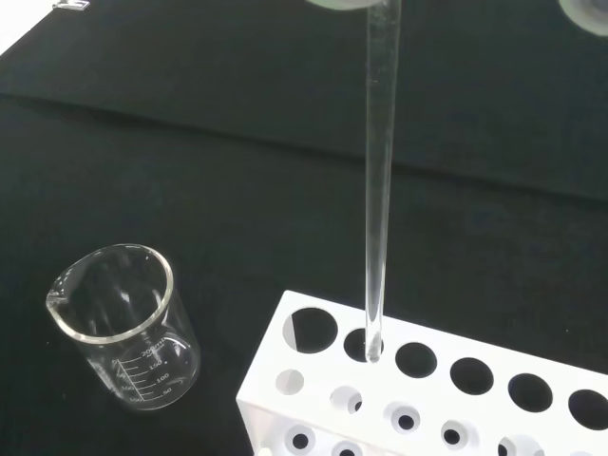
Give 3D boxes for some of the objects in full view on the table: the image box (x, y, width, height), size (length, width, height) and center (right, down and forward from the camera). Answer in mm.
- clear glass beaker: [47, 244, 153, 166]; [68, 67, 97]; [-108, 68, 375] mm

